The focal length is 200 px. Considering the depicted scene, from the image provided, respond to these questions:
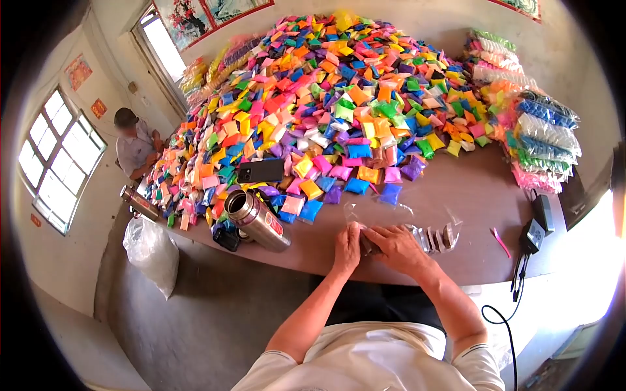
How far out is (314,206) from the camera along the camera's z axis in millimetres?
566

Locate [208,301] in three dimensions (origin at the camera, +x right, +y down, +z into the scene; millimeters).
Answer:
(-815, 783, 1102)

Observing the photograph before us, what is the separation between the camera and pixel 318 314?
370 mm

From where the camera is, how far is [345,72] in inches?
27.52

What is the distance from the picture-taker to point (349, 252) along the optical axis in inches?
16.32

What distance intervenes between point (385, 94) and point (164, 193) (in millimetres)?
1046

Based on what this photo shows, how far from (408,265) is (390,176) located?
0.952ft

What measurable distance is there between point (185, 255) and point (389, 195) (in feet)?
5.46

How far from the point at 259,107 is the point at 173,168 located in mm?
531

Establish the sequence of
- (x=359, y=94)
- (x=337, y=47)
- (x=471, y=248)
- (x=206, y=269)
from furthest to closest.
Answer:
(x=206, y=269), (x=337, y=47), (x=359, y=94), (x=471, y=248)

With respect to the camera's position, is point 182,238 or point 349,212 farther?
point 182,238

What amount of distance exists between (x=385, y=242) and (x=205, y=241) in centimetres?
55.6

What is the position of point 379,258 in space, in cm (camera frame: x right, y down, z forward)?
(12.5, 14.7, 41.5)

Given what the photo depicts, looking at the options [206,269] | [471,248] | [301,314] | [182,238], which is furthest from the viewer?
[182,238]

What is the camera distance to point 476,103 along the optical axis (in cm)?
58.3

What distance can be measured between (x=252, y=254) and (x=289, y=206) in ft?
0.58

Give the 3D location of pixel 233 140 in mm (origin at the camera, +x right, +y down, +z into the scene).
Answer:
(-326, -190, 659)

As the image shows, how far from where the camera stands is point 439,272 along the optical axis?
1.040 feet

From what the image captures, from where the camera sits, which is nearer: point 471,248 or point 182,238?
point 471,248

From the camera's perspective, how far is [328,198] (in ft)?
1.88

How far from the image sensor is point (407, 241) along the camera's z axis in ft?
1.21

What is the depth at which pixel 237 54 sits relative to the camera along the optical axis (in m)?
0.94

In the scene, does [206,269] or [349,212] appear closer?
[349,212]
